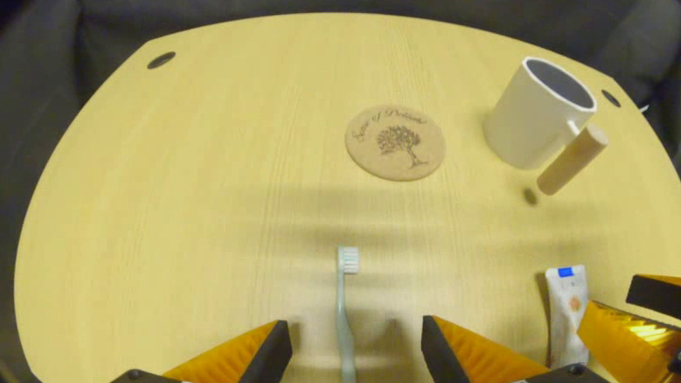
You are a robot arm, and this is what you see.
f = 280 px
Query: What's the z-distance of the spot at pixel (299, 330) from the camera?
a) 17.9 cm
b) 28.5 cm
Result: a
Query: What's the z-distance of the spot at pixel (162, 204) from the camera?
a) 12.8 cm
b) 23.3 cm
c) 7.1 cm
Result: b
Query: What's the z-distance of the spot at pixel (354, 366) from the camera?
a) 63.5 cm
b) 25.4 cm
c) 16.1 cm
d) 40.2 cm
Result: c
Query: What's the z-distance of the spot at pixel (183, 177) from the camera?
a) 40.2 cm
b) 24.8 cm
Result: b
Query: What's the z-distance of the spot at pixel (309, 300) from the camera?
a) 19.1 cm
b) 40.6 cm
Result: a
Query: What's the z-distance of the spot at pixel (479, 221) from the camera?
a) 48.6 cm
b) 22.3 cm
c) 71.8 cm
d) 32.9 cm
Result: b
